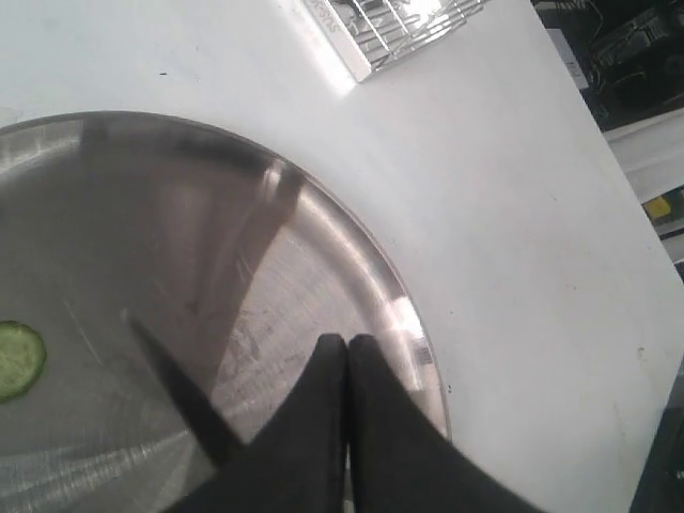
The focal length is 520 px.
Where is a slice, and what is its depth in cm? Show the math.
Location: (16, 360)
Edges: (23, 324), (23, 393)
Size in the image = 393 - 324 = 69 px
True size ≈ 2.3 cm
Distance from the camera = focal length * true size / size in the image = 520 * 2.3 / 69 = 17.3 cm
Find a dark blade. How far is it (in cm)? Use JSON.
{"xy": [176, 390], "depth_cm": 20.6}
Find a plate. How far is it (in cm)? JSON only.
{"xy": [322, 246], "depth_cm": 27.1}
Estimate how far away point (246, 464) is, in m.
0.069
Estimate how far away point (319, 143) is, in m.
0.311
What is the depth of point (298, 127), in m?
0.305
